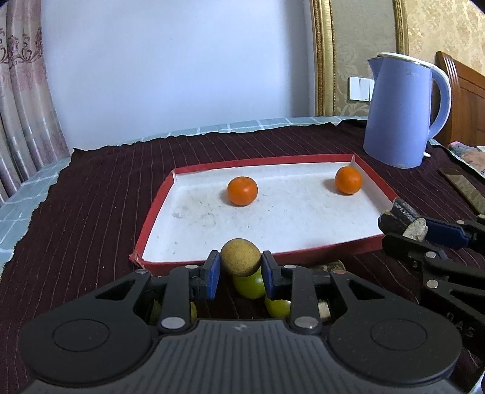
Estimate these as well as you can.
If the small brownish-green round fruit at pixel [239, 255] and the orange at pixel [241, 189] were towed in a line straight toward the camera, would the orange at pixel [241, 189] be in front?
no
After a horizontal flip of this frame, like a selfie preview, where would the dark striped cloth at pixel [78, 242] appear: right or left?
right
